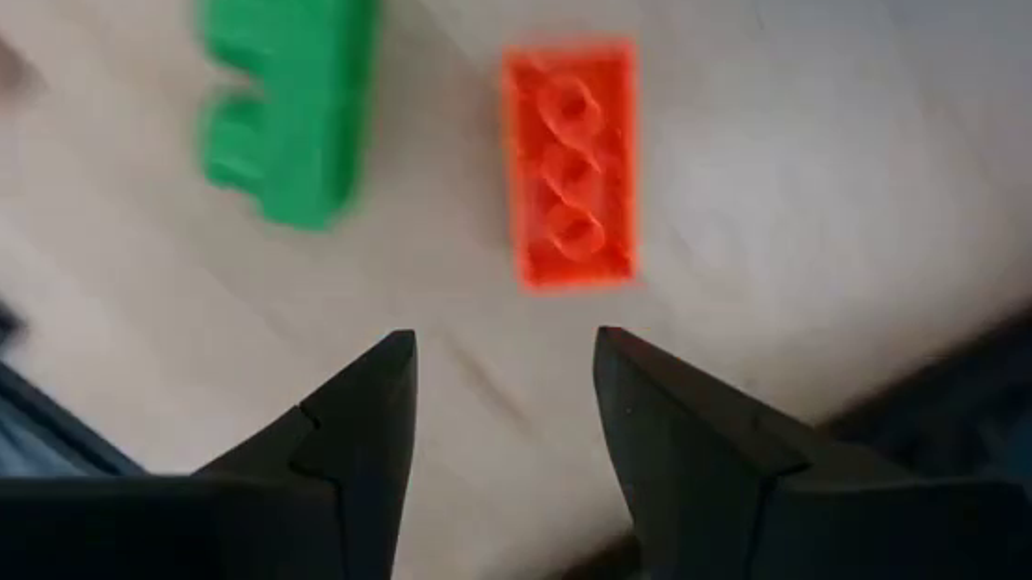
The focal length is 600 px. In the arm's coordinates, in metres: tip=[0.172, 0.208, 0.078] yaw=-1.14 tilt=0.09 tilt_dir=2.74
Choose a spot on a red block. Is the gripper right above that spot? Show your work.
Red block: pixel (571, 162)
Spot straight below the gripper: (498, 201)
Gap right in the image ≈ 0.018 m
Gap up in the image ≈ 0.018 m
Image right, in the arm's axes = (cos(yaw), sin(yaw)) = (cos(-1.14), sin(-1.14)) = (0.418, -0.909)
Image up, in the arm's axes = (-sin(yaw), cos(yaw)) = (0.909, 0.418)
Move = gap right * image right + gap up * image up = 0.018 * (0.418, -0.909) + 0.018 * (0.909, 0.418) = (0.024, -0.009) m
Target = tip + move = (0.172, 0.208) + (0.024, -0.009) = (0.196, 0.199) m
Length of the move = sqrt(0.024^2 + (-0.009)^2) = 0.026 m
Lined up (within 0.02 m)? 0.026 >= 0.02, so no
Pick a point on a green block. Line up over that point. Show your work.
Green block: pixel (289, 88)
Spot straight below the gripper: (498, 201)
Gap right in the image ≈ -0.050 m
Gap up in the image ≈ 0.038 m
Image right, in the arm's axes = (cos(yaw), sin(yaw)) = (cos(-1.14), sin(-1.14)) = (0.418, -0.909)
Image up, in the arm's axes = (-sin(yaw), cos(yaw)) = (0.909, 0.418)
Move = gap right * image right + gap up * image up = -0.050 * (0.418, -0.909) + 0.038 * (0.909, 0.418) = (0.014, 0.061) m
Target = tip + move = (0.172, 0.208) + (0.014, 0.061) = (0.186, 0.269) m
Length of the move = sqrt(0.014^2 + 0.061^2) = 0.063 m
Already lined up (within 0.02 m)? 0.063 >= 0.02, so no
